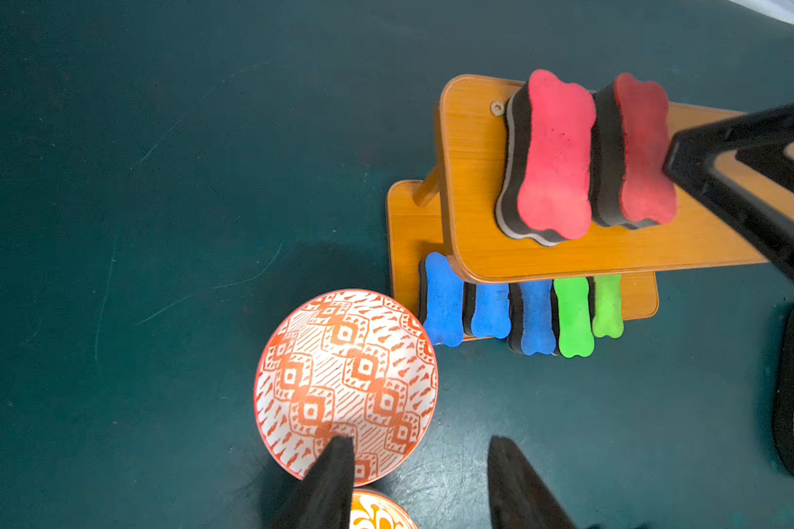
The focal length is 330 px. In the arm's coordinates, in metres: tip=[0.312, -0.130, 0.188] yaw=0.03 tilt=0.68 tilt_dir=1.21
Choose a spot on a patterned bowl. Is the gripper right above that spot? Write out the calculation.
Patterned bowl: pixel (347, 363)
Where the gripper would land: (358, 375)
Gap right in the image ~ -0.009 m
Gap up in the image ~ 0.009 m
Image right, in the arm's axes = (cos(yaw), sin(yaw)) = (cos(0.03), sin(0.03)) = (1.000, 0.030)
Image up, in the arm's axes = (-sin(yaw), cos(yaw)) = (-0.030, 1.000)
Move = gap right * image right + gap up * image up = -0.009 * (1.000, 0.030) + 0.009 * (-0.030, 1.000) = (-0.009, 0.009) m
Goal = tip + move = (0.312, -0.130) + (-0.009, 0.009) = (0.303, -0.121) m
Length of the move = sqrt((-0.009)**2 + 0.009**2) = 0.013 m
Lined up (within 0.02 m)? 0.013 < 0.02, so yes
